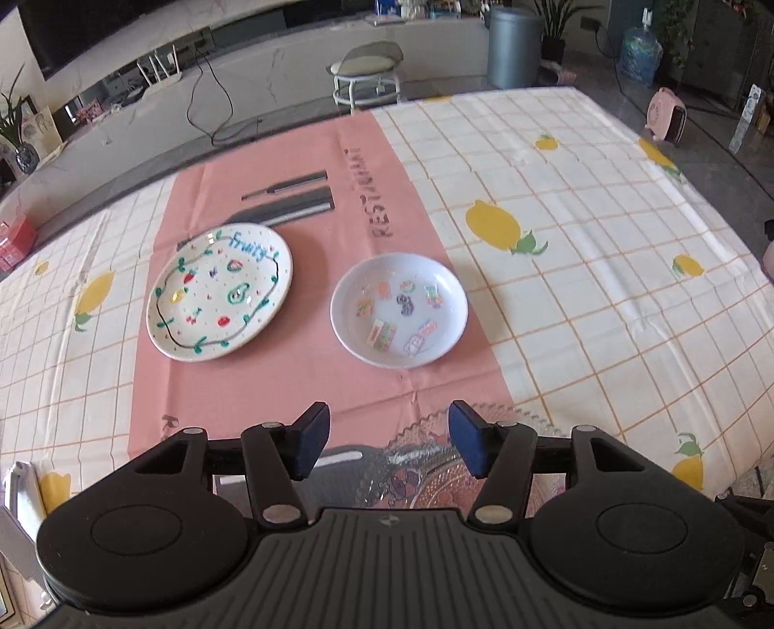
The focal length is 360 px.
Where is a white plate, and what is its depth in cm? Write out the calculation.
Position in the image: (399, 308)
Edges: (330, 311), (468, 311)
Size in the image = 468 - 330 = 138 px
Actual size ≈ 9.8 cm
Distance from the camera = focal length × actual size / size in the image = 360 × 9.8 / 138 = 25.6 cm
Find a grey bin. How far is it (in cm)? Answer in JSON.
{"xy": [514, 29], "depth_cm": 106.0}
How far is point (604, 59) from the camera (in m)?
1.552
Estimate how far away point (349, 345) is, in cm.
24.4
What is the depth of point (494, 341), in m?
0.254
